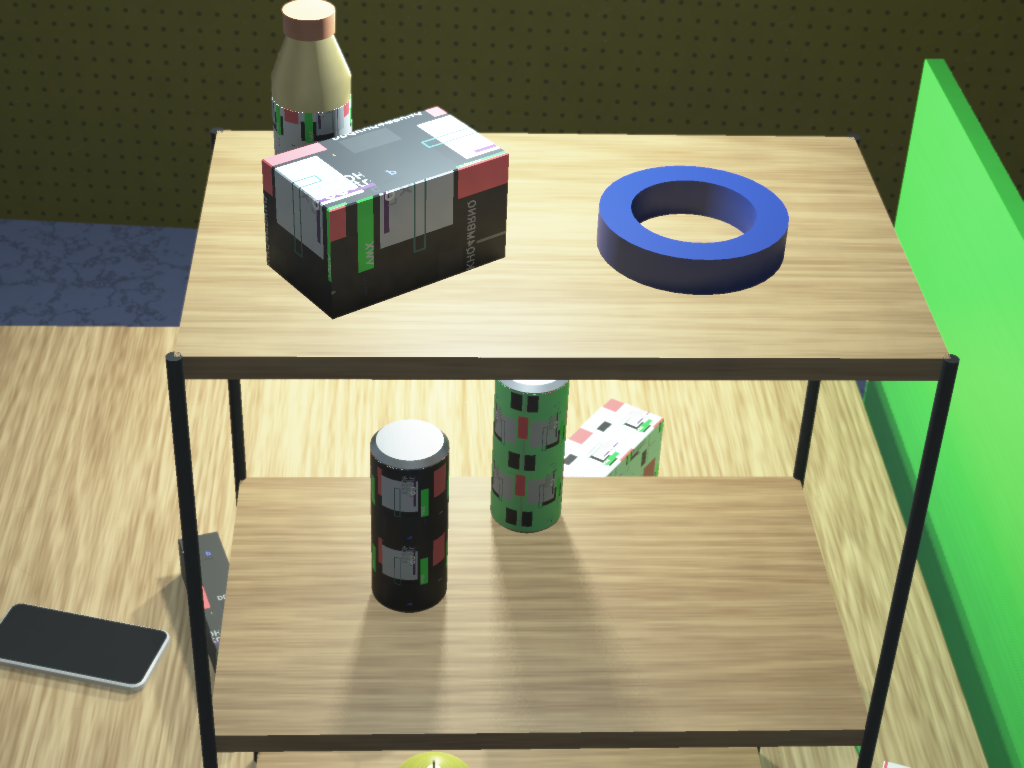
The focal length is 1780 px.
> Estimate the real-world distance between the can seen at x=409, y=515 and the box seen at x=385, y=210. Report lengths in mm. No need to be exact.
268
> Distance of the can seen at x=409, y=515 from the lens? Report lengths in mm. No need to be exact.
1185
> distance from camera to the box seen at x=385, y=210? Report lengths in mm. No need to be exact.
990
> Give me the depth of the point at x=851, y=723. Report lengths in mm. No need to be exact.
1168
